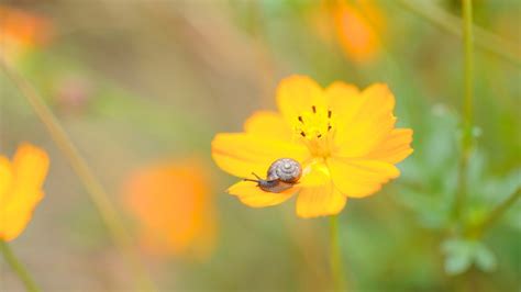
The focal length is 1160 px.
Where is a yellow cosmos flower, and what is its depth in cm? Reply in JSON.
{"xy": [320, 144], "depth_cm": 30.7}
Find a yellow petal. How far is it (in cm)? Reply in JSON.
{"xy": [252, 153], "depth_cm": 30.5}
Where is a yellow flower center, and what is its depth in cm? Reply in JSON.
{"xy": [317, 130], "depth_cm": 30.1}
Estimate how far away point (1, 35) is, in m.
0.429
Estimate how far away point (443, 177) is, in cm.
34.8
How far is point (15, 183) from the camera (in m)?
0.314
